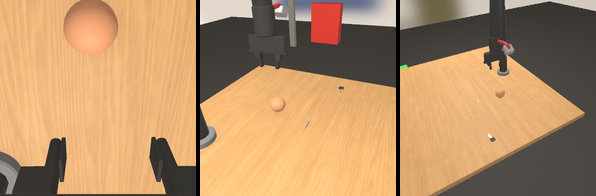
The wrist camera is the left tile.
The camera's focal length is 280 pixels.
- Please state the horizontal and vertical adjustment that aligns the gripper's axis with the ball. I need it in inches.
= left by 0.4 and up by 1.8
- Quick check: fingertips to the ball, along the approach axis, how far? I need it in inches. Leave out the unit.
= 5.1
